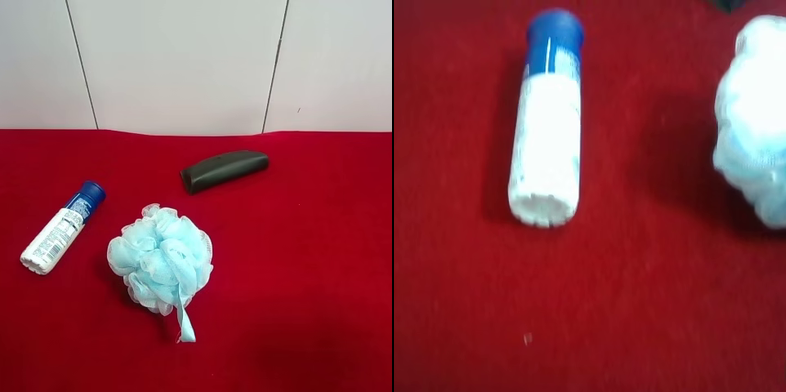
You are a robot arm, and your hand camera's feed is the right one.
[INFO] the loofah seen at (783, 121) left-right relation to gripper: Right.
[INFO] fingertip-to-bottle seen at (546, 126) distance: 29 cm.
